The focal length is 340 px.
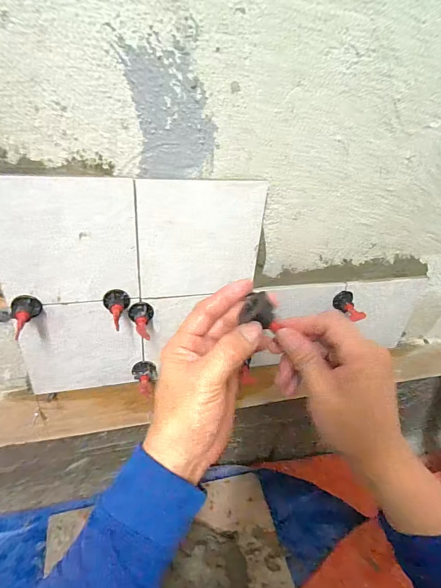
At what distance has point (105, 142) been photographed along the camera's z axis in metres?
0.345

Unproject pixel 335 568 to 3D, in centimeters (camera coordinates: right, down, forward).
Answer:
(22.0, 52.7, 65.6)

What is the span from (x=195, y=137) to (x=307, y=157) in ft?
0.451

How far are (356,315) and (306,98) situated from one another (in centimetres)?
29.5

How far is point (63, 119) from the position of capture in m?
0.326

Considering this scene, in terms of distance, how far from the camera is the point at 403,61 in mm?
372

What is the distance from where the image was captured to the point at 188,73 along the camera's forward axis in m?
0.330

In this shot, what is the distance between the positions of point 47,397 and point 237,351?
0.351 metres

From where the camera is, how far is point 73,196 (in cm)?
34.3

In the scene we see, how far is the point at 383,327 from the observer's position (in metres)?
0.574

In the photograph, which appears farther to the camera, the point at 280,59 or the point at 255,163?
the point at 255,163

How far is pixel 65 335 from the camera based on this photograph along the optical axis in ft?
1.423

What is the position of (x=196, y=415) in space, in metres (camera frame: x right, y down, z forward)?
(-0.017, 0.088, 0.247)

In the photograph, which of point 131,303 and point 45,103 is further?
point 131,303

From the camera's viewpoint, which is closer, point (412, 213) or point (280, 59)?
point (280, 59)

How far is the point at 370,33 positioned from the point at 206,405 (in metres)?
0.397

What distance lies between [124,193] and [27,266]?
0.133m

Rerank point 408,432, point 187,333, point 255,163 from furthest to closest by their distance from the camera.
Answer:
point 408,432, point 255,163, point 187,333

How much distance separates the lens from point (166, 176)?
1.243ft

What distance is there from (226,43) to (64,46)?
0.145 m

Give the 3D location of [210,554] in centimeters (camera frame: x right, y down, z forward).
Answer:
(-1.8, 45.3, 59.7)

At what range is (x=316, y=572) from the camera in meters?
0.659

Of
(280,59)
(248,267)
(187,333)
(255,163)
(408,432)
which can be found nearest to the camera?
(187,333)
